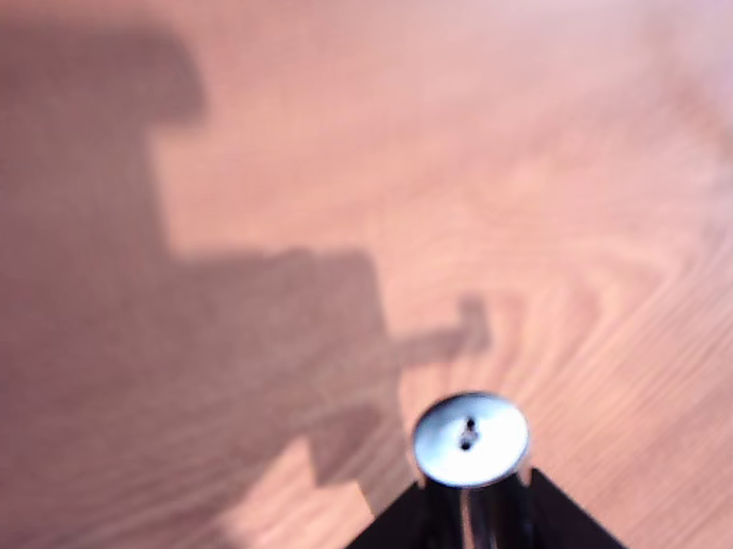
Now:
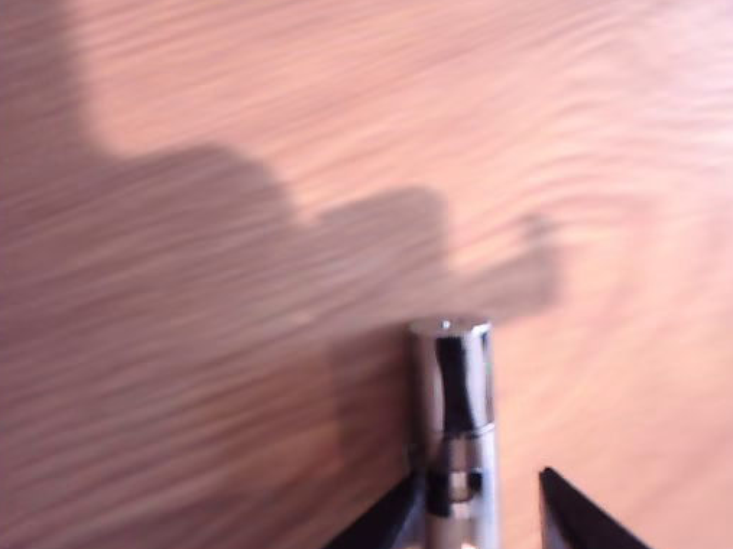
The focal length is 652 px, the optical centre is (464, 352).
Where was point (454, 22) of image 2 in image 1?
[352, 196]
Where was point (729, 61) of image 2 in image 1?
[565, 196]
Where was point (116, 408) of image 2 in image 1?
[139, 449]
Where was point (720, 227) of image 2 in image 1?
[583, 310]
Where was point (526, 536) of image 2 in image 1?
out of view
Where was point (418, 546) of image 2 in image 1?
on the gripper
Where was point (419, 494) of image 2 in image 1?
on the gripper
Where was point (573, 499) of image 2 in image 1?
on the gripper
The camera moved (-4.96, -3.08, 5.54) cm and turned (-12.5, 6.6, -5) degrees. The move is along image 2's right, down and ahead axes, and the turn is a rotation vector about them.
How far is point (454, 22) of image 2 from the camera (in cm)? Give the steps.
In image 1: (352, 196)
Lens distortion: small
Without the rotation = (352, 196) rotated by (12.5, -6.6, 5) degrees = (282, 14)
Parallax in x = 282 - 454 = -172 px
Pixels from centre = 282 - 464 = -182 px
Depth = (focal length × move right - pixels from centre × move ahead) / parallax = (652 × (-4.96) - (-182) × 5.54) / (-172) = (-3233.92 - (-1008.28)) / (-172) = -2225.64 / (-172) = 12.9 cm
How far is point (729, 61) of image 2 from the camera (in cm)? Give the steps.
In image 1: (565, 196)
Lens distortion: small
Without the rotation = (565, 196) rotated by (12.5, -6.6, 5) degrees = (514, 45)
Parallax in x = 514 - 729 = -215 px
Pixels from centre = 514 - 464 = 50 px
Depth = (focal length × move right - pixels from centre × move ahead) / parallax = (652 × (-4.96) - 50 × 5.54) / (-215) = (-3233.92 - 277) / (-215) = -3510.92 / (-215) = 16.3 cm
